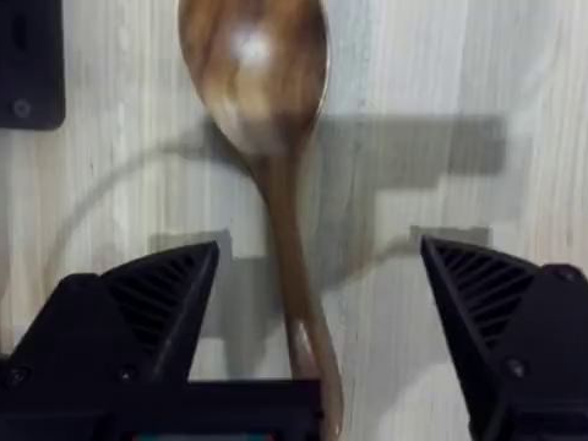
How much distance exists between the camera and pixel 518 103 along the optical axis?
220mm

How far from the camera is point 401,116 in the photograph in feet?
0.737

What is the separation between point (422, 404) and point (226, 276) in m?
0.133

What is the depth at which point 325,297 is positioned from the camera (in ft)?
0.801

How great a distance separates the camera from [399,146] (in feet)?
0.746

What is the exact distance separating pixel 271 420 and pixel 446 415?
0.602ft

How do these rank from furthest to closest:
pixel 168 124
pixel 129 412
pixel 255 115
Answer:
pixel 168 124 > pixel 255 115 > pixel 129 412

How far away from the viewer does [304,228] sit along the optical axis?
0.780 ft

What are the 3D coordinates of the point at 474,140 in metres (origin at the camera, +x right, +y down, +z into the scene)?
(0.092, -0.041, 0.225)

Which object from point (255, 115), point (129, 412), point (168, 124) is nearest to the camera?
point (129, 412)

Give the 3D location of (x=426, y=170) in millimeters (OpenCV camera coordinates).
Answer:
(69, -26, 229)

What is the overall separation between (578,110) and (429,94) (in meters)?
0.076

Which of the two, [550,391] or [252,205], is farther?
[252,205]

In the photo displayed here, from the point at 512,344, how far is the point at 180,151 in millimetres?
175

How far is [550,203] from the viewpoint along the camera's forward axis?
228mm

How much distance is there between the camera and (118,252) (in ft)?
0.803

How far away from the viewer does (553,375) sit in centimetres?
12.2

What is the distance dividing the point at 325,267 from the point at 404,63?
4.44 inches

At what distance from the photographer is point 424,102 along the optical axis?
223 mm

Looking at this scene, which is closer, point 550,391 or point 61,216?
point 550,391

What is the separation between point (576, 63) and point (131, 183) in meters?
0.233

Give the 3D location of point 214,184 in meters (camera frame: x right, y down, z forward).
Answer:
(-0.041, -0.019, 0.235)

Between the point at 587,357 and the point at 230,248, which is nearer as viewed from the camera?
the point at 587,357
